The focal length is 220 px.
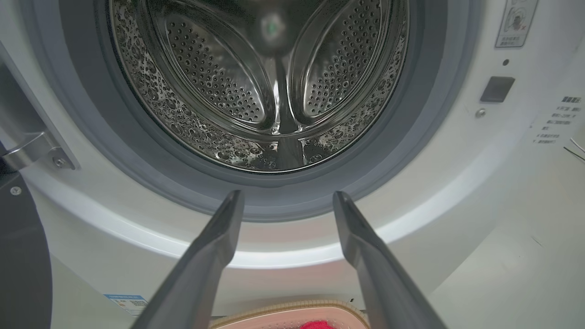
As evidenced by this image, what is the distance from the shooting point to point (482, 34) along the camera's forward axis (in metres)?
0.158

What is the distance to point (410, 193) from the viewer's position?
0.249 m

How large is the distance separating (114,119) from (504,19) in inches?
13.14

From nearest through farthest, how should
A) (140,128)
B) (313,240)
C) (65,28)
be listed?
(65,28)
(140,128)
(313,240)

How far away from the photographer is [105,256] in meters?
0.281

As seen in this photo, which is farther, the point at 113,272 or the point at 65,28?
the point at 113,272

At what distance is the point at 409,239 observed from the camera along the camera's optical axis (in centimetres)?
30.6

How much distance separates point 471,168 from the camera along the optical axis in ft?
0.719

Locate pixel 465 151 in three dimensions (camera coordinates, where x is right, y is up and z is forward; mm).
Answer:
(169, 25, 214)

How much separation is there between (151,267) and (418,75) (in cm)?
38.3

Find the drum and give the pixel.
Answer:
(274, 91)

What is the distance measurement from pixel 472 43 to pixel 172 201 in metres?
0.318

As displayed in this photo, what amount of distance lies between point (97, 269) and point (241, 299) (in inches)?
8.64

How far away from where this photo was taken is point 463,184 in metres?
0.236

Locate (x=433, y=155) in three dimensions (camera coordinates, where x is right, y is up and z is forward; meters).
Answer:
(0.144, 0.023, 0.226)

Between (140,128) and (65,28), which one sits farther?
(140,128)

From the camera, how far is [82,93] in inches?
7.02

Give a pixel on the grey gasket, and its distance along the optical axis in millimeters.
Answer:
[412,114], 201 millimeters

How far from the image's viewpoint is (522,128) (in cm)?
18.7
